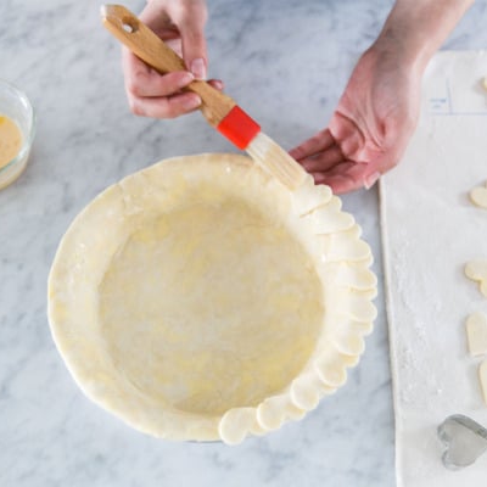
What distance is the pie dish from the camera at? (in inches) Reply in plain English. 32.4 inches.
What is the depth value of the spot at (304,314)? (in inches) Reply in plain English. The depth is 31.6 inches.
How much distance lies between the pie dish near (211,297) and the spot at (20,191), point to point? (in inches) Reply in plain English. About 7.8 inches, straight-line.
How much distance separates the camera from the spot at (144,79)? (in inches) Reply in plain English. 32.6 inches or so.
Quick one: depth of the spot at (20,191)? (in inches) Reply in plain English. It's about 35.3 inches away.
